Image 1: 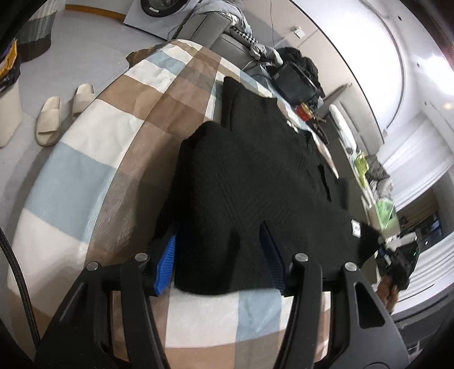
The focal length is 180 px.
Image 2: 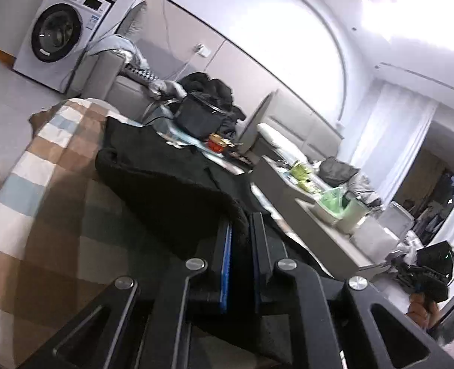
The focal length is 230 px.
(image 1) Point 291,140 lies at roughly 373 mm from the camera.
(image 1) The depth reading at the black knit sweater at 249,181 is 175 mm.
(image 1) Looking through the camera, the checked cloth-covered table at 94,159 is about 122 mm away.
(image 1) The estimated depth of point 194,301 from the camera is 118 mm.
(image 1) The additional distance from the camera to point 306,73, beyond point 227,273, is 1128 mm.
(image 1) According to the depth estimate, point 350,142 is 2067 mm from the camera.
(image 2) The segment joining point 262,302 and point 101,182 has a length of 383 mm.
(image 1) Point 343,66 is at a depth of 1756 mm.
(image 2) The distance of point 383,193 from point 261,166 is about 2824 mm.
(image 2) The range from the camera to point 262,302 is 66 mm.
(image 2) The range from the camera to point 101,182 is 367 mm.
